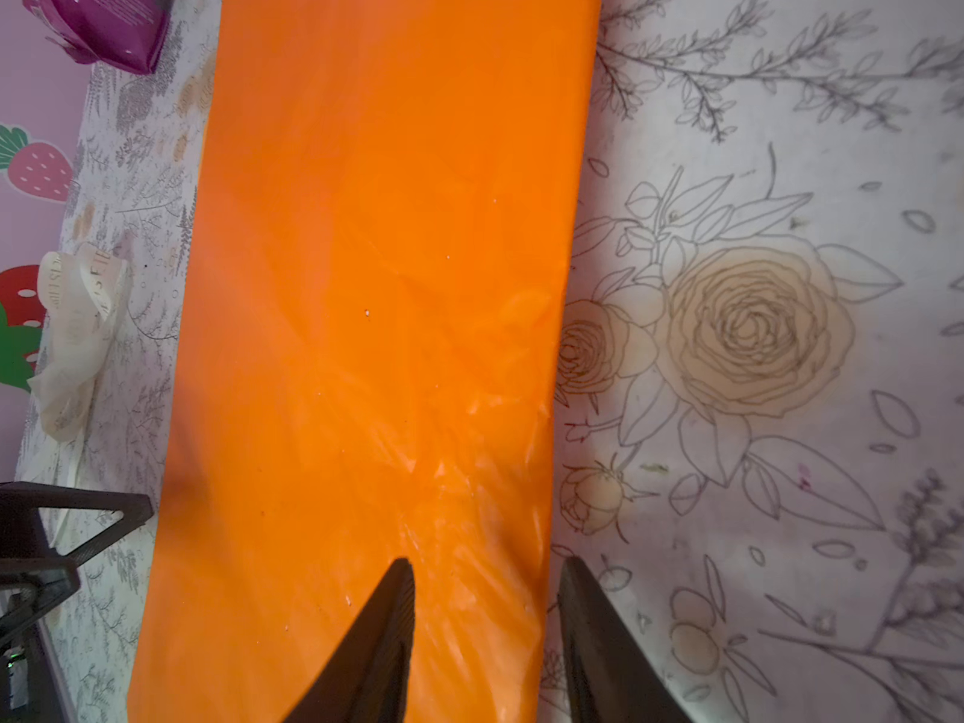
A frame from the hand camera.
- the orange wrapping paper at (358, 445) depth estimate: 15.6 cm
- left or right the orange wrapping paper at (358, 445): left
